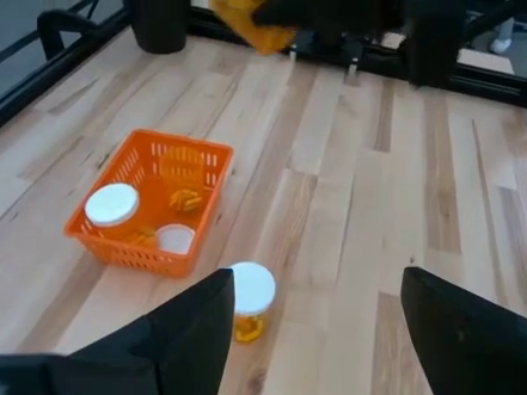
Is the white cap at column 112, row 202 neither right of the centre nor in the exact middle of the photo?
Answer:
Yes
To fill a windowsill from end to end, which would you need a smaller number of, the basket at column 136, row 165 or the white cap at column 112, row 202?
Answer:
The basket
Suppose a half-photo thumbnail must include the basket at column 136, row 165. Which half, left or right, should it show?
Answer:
Left
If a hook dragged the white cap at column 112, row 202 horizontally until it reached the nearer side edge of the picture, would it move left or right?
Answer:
Left
